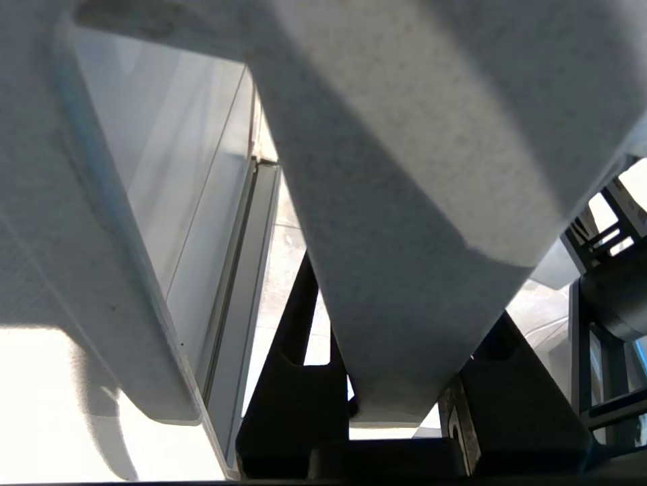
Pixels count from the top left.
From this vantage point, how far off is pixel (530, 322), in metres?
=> 1.578
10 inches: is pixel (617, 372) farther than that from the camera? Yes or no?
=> Yes.
